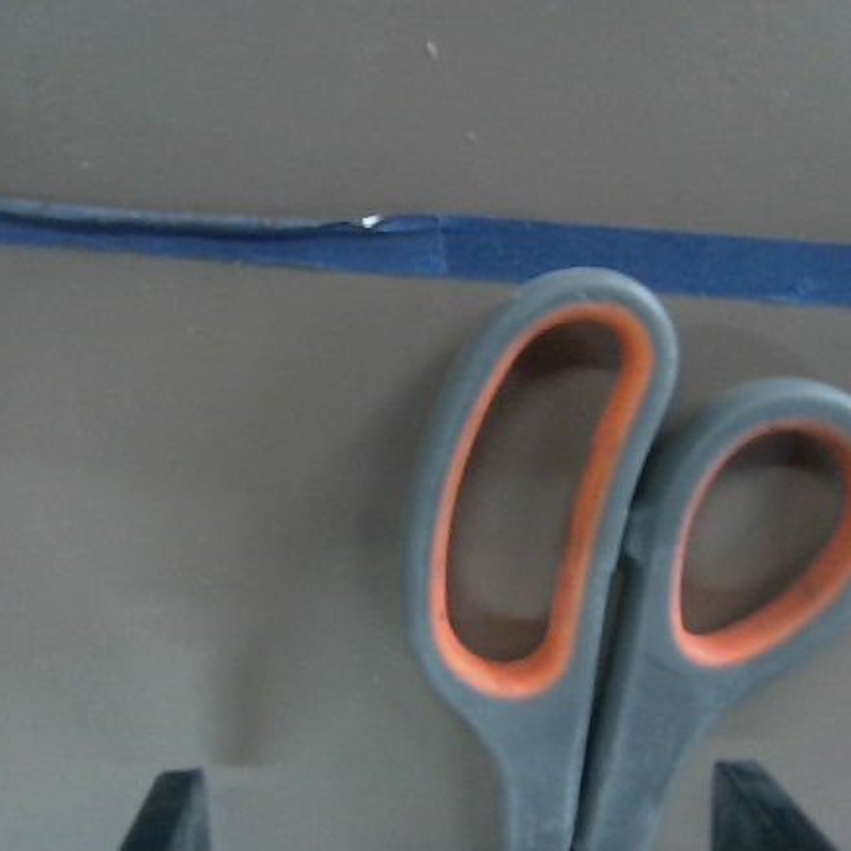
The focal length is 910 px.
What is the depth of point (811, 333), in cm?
14.9
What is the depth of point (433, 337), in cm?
14.6
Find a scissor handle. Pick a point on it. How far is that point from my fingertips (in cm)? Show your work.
Where the fingertips would meet: at (454, 796), depth ≈ 16.0 cm
Scissor handle: at (528, 705), depth ≈ 15.5 cm
Forward = object depth − fingertip depth = 15.5 − 16.0 = -0.5 cm
Right of the fingertips ≈ 1.2 cm
Down from the fingertips ≈ -1.7 cm
Distance = √(forward² + right² + down²) = √((-0.5)² + 1.2² + (-1.7)²) = 2.1 cm
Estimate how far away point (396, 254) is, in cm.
14.4
